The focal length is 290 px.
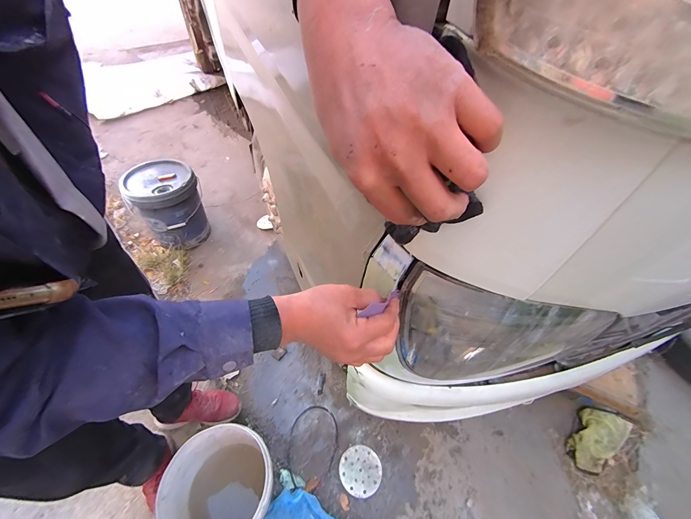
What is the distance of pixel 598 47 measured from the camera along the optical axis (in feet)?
0.539

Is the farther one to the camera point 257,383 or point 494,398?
point 257,383

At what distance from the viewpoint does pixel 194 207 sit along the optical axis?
57.78 inches

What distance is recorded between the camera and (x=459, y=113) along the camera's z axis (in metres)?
0.173

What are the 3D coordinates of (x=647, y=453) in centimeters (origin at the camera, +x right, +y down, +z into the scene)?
(103.8, 66.6, 100.5)

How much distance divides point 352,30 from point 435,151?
92 millimetres

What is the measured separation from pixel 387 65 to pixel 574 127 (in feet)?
0.421

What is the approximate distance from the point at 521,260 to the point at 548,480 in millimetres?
1107

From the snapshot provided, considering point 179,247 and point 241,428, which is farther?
point 179,247

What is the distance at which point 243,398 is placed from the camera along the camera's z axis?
1.096 meters

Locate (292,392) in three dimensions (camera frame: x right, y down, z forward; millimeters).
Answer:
(-204, 511, 1127)

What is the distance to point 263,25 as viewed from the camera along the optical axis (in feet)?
6.866

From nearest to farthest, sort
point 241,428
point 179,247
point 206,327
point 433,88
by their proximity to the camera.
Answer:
point 433,88, point 206,327, point 241,428, point 179,247

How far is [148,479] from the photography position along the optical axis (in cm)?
81.2

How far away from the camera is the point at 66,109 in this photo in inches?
8.41

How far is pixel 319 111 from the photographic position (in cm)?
21.3

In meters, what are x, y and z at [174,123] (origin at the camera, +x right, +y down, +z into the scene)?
(-1.398, -1.108, 2.387)

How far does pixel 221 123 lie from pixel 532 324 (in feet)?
9.095

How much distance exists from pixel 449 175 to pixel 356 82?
84mm

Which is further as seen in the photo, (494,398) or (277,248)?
(277,248)

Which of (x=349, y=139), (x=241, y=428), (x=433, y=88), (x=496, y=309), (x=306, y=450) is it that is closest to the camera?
(x=433, y=88)

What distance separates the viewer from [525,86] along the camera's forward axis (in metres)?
0.186

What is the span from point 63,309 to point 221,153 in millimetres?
2267
